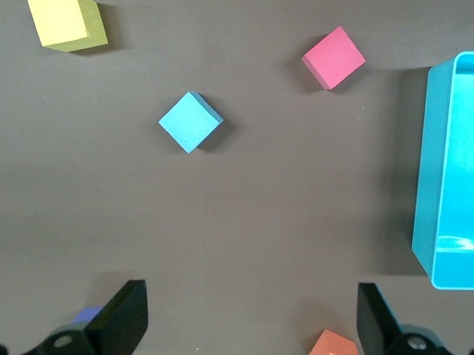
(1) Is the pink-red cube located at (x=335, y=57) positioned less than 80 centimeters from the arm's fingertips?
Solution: yes
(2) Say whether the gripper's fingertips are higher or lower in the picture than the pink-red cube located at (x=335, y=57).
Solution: lower
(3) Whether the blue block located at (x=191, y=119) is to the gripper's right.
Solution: no
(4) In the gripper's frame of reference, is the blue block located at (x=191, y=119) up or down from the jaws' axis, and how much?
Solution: up by 7.7 centimeters
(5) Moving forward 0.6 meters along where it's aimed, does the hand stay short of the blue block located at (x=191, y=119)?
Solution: no
